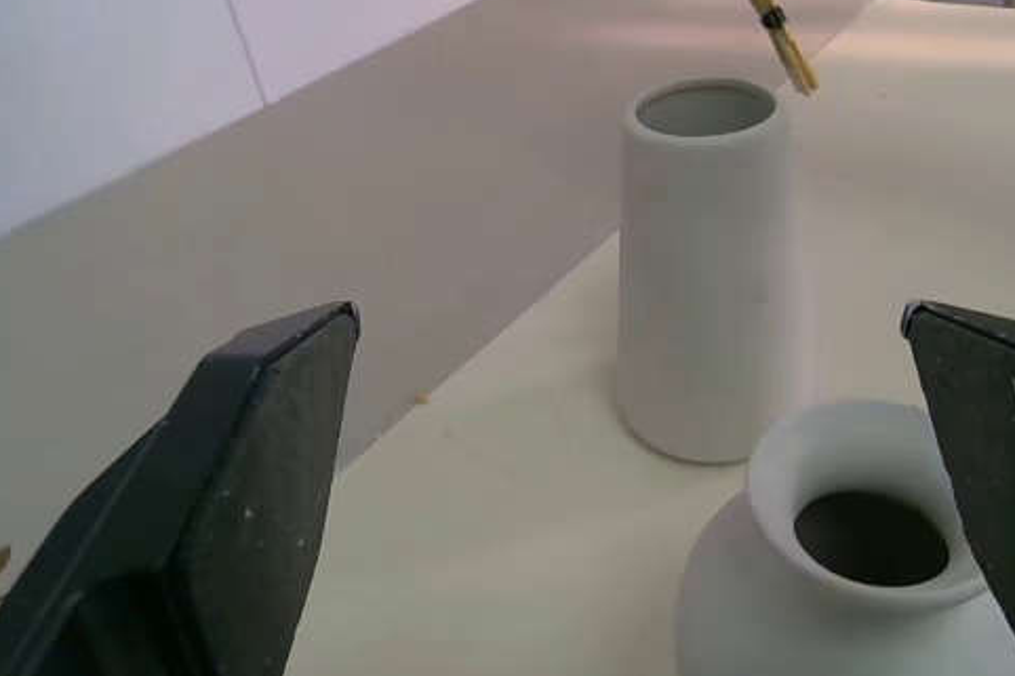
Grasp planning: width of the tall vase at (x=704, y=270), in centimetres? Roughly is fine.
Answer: 6 cm
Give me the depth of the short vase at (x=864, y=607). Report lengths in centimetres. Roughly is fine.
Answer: 14 cm
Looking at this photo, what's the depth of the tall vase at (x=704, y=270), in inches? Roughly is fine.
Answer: 11 in
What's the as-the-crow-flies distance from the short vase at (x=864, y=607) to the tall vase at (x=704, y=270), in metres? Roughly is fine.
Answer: 0.15 m
